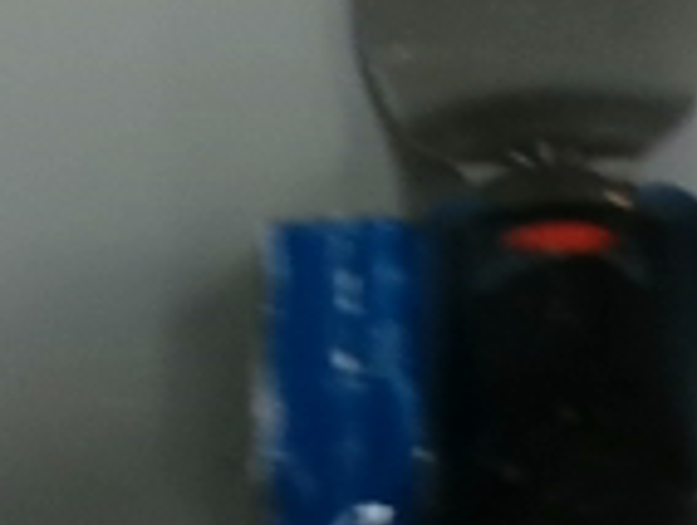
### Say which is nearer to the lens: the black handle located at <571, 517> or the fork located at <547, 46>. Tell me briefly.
It looks like the black handle is nearer.

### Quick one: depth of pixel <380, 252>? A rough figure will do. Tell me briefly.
Around 117 mm.

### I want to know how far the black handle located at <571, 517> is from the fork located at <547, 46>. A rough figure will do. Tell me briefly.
It's about 76 mm.

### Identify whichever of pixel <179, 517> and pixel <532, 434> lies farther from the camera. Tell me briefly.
Pixel <179, 517> is the more distant one.

